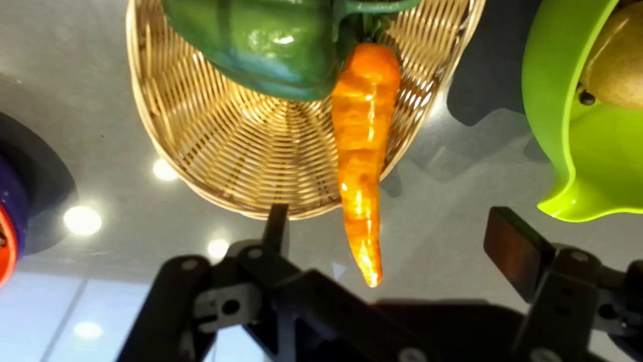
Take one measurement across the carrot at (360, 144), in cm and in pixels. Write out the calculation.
True span ≈ 12.1 cm
Edges: (350, 249), (370, 44)
Span in the image = √((370 - 350)² + (249 - 44)²) = 206 px
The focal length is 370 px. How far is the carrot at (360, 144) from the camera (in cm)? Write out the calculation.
Distance from the camera = focal length × true span / span in the image = 370 × 12.1 / 206 = 21.7 cm
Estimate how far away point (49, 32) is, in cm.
22.1
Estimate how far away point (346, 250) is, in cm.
35.7
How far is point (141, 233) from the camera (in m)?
0.32
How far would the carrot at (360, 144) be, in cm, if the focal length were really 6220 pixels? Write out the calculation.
Distance from the camera = focal length × true span / span in the image = 6220 × 12.1 / 206 = 365.3 cm
